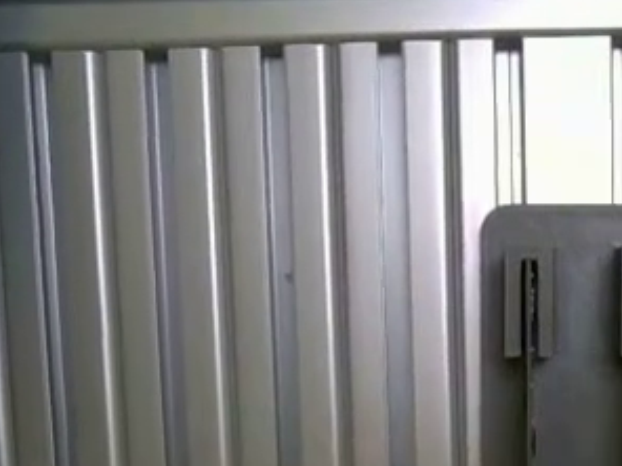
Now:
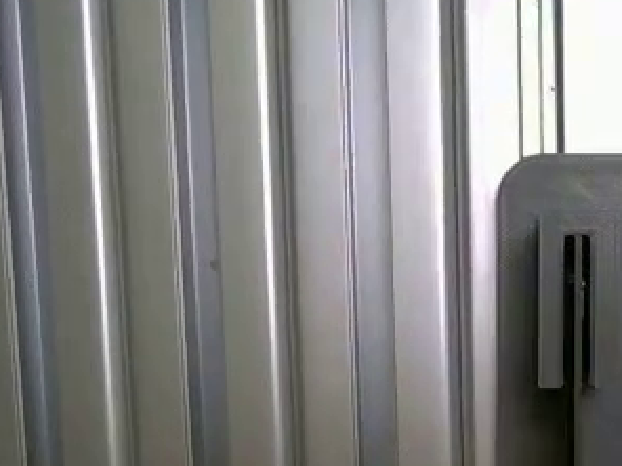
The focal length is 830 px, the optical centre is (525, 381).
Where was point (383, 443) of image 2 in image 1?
[405, 399]
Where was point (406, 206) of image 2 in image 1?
[420, 240]
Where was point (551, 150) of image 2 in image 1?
[517, 202]
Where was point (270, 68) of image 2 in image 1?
[328, 148]
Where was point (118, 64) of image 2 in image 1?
[227, 145]
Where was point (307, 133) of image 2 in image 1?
[354, 191]
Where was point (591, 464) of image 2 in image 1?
[543, 411]
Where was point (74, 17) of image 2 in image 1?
[198, 115]
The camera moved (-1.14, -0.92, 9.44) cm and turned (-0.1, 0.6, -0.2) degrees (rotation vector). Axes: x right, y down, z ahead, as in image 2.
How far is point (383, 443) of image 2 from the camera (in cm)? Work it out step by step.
Match in image 1: (405, 399)
Lens distortion: small
Without the rotation = (405, 399) rotated by (0.1, -0.6, 0.2) degrees = (396, 397)
Shift in y = 397 - 443 = -46 px
Pixels from centre = 397 - 381 = 16 px
Depth = (focal length * move down - pixels from centre * move ahead) / shift = (830 * (-0.92) - 16 * 9.44) / (-46) = (-763.6 - 151.04) / (-46) = -914.64 / (-46) = 19.9 cm
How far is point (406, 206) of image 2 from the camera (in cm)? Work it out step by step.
Match in image 1: (420, 240)
Lens distortion: small
Without the rotation = (420, 240) rotated by (0.1, -0.6, 0.2) degrees = (412, 238)
Shift in y = 238 - 206 = 32 px
Pixels from centre = 238 - 381 = -143 px
Depth = (focal length * move down - pixels from centre * move ahead) / shift = (830 * (-0.92) - (-143) * 9.44) / 32 = (-763.6 - (-1349.92)) / 32 = 586.32 / 32 = 18.3 cm
